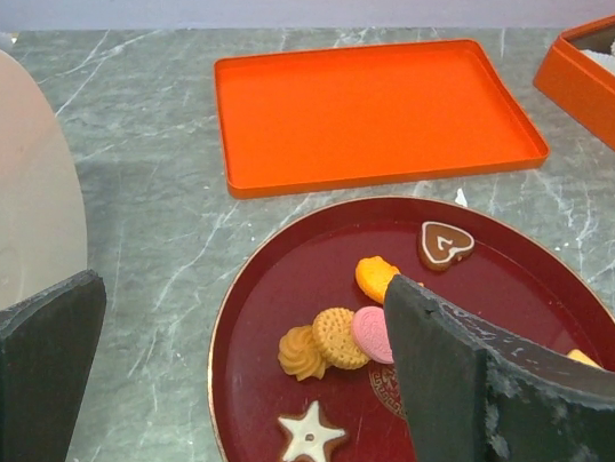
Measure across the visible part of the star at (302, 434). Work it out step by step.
True size ≈ 3.9 cm
Edge pixels: (282, 429), (340, 443)
Apparent size = √((340 - 282)² + (443 - 429)²) = 60 px
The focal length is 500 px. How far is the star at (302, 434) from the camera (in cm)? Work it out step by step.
Distance from the camera = focal length × true size / apparent size = 500 × 3.9 / 60 = 32.5 cm
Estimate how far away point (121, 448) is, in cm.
33.5
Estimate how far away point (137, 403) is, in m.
0.353
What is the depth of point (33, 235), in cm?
29.2
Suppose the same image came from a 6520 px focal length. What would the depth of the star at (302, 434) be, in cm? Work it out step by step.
Distance from the camera = focal length × true size / apparent size = 6520 × 3.9 / 60 = 423.8 cm
